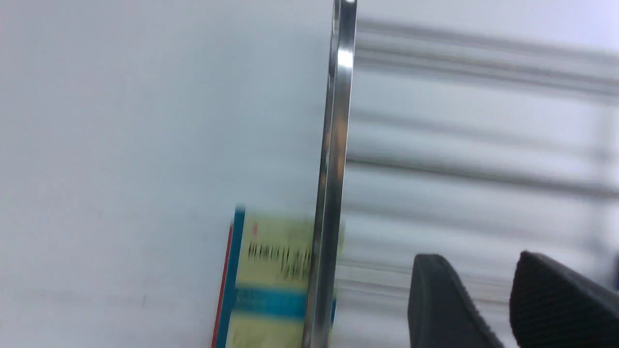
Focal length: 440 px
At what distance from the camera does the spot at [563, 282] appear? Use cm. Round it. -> Somewhere near 10 cm.
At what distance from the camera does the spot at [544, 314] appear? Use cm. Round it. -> Somewhere near 10 cm.
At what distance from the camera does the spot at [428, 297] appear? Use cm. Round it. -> Somewhere near 10 cm.
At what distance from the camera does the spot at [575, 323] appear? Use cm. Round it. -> Somewhere near 9 cm.
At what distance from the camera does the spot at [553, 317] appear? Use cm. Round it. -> Somewhere near 10 cm.
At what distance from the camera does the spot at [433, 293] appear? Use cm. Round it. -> Somewhere near 10 cm.
